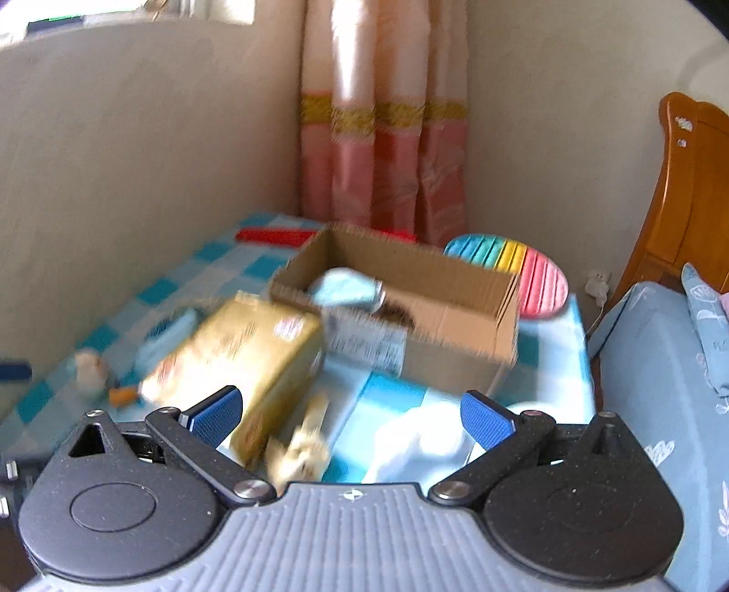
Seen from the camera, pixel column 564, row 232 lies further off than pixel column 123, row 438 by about 88.8 centimetres.
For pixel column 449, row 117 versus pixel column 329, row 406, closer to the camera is pixel column 329, row 406.
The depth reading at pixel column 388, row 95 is 51.9 centimetres.
